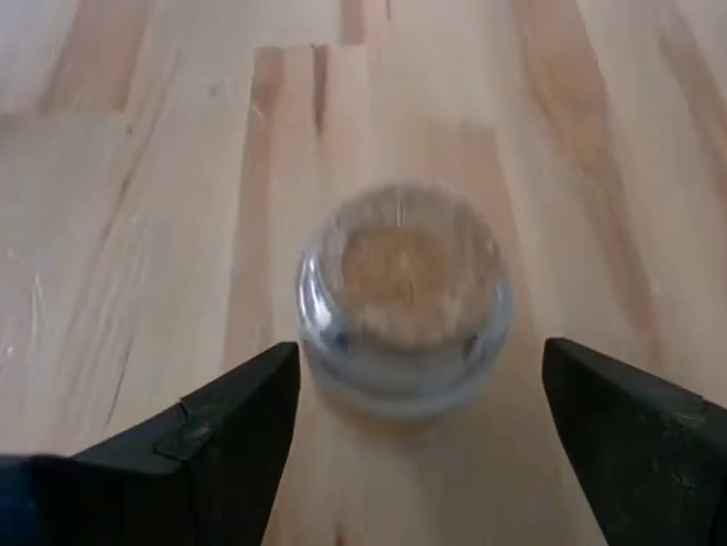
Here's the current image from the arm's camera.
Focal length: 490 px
Sideways adjustment for the cork-coloured lid at (403, 296)? (Unit: m)
0.005 m left.
What vertical jog, in the gripper's frame, puts the fingertips in line with the cork-coloured lid at (403, 296)? (Unit: m)
0.025 m up.
Find the depth of the cork-coloured lid at (403, 296). (Unit: m)
About 0.081 m.
